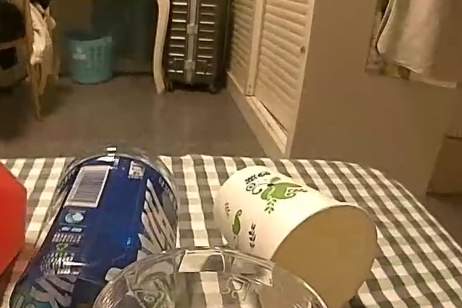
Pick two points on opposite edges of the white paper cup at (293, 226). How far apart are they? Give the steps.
Actual size ≈ 9.5 cm
Opposite edges: (225, 182), (368, 274)
Size in the image = √((368 - 225)² + (274 - 182)²) = 170 px
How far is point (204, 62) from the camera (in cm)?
216.7
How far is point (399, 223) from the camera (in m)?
0.299
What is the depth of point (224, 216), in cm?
22.9
